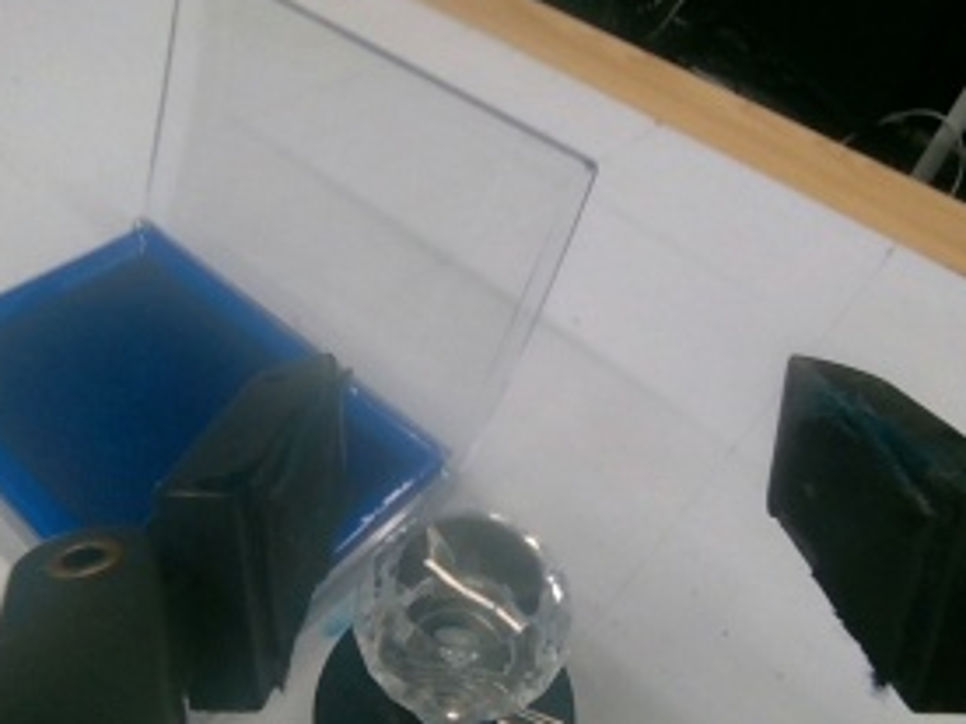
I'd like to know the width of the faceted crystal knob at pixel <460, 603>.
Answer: 3.3 cm
